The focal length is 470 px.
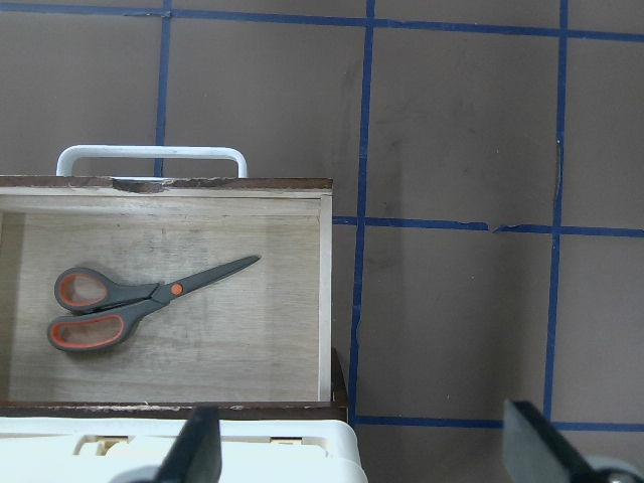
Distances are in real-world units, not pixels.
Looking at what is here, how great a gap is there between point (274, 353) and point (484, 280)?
0.277m

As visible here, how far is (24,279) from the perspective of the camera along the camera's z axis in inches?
17.15

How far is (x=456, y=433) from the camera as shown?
562 mm

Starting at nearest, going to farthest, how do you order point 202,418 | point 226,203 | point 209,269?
point 202,418 < point 226,203 < point 209,269

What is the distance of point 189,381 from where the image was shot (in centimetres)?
43.5

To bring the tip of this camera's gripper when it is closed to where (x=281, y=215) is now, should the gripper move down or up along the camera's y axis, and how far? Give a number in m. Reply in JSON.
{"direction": "up", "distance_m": 0.081}

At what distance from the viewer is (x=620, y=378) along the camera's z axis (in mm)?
567

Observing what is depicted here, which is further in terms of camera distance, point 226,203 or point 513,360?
point 513,360

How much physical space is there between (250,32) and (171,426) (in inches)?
17.33

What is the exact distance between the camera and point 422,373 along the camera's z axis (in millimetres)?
561

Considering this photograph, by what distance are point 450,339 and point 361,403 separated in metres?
0.131

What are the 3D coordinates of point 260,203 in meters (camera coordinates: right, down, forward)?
(-0.061, -0.031, 0.416)

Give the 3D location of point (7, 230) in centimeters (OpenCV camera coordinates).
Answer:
(-30.2, -0.7, 43.6)

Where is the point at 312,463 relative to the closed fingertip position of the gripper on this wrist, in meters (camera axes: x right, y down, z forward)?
(-0.021, 0.081, 0.132)

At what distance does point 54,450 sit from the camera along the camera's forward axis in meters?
0.301

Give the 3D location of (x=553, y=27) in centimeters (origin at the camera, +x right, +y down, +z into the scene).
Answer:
(27.5, -25.7, 56.4)

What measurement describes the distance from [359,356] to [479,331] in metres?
0.148

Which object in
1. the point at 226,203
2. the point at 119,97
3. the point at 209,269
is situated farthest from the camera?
the point at 119,97

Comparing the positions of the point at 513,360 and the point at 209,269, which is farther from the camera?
the point at 513,360

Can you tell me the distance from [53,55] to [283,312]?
417 mm

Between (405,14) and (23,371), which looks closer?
(23,371)

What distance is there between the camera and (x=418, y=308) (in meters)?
0.561

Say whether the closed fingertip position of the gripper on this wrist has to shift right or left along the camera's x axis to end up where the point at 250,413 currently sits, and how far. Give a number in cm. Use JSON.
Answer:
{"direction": "left", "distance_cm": 6.9}

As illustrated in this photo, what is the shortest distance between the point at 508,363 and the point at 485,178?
22.6cm

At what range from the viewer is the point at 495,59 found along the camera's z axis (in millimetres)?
563

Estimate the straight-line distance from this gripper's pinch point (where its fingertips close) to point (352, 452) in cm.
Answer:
17.2

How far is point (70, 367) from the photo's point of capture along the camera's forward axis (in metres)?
0.433
